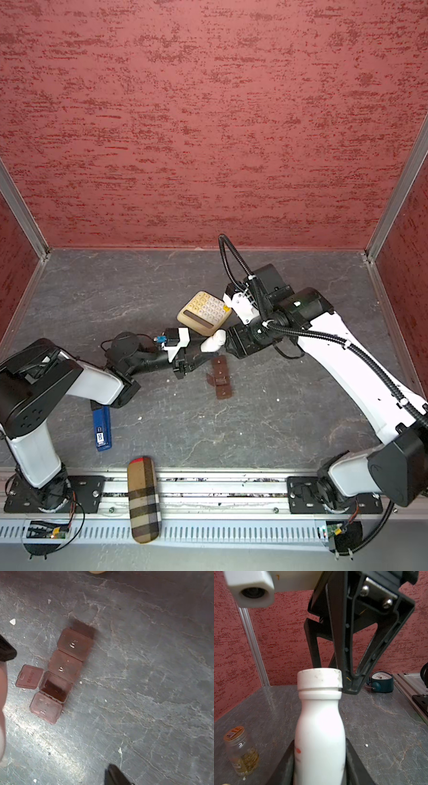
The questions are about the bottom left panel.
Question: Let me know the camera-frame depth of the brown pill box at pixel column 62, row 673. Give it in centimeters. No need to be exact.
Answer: It's roughly 27 cm from the lens.

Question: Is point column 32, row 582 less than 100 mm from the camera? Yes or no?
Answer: No

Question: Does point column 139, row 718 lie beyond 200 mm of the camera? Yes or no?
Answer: Yes

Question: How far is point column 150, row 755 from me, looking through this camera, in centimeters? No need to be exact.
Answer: The depth is 31 cm.

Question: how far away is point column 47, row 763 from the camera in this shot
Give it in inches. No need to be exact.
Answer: Depth: 12 in.

